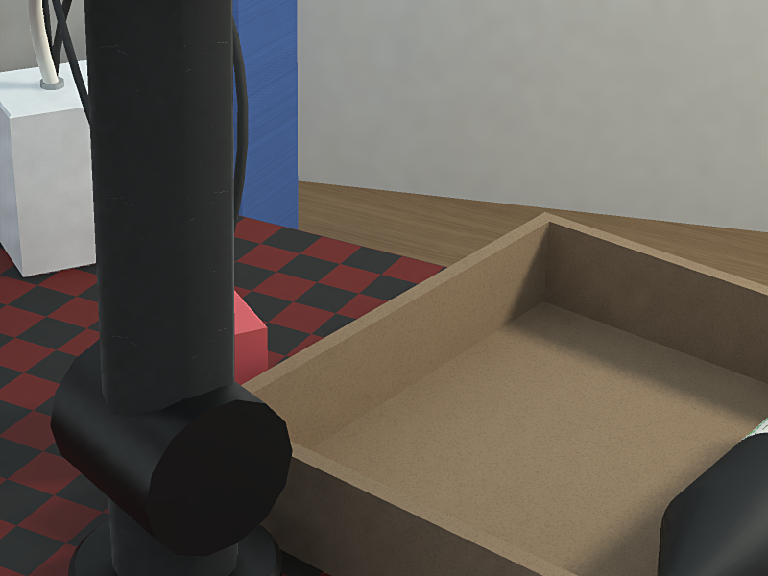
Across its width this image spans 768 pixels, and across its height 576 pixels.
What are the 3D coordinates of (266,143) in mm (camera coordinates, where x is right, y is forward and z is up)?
(-225, 3265, 277)

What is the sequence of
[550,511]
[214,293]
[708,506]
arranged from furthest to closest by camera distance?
[550,511]
[708,506]
[214,293]

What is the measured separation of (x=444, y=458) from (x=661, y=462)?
15.0 cm

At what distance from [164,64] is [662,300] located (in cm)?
58.5

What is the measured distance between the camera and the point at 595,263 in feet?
4.405

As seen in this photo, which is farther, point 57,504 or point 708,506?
point 57,504

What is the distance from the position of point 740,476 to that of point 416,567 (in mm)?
199

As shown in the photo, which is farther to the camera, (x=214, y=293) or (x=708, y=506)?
(x=708, y=506)

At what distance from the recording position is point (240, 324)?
114.1cm

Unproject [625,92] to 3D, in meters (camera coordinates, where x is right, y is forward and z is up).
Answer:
(0.491, 3.468, 0.397)

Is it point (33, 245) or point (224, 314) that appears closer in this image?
point (224, 314)

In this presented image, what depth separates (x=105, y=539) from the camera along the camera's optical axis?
1.037 metres

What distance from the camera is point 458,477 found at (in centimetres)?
116.0

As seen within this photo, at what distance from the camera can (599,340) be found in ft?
4.378

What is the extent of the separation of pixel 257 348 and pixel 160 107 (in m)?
0.325

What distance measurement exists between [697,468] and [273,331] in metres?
0.358

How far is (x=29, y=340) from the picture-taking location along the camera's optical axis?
132.3 cm

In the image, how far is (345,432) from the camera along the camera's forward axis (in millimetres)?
1208

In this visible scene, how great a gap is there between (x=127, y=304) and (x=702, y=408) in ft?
1.671

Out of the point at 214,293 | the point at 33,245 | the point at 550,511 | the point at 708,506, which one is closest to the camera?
the point at 214,293

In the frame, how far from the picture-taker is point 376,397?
48.65 inches

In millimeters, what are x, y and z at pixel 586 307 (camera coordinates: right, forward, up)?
(162, 1365, -16)

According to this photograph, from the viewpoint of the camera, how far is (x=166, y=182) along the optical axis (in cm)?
87.0
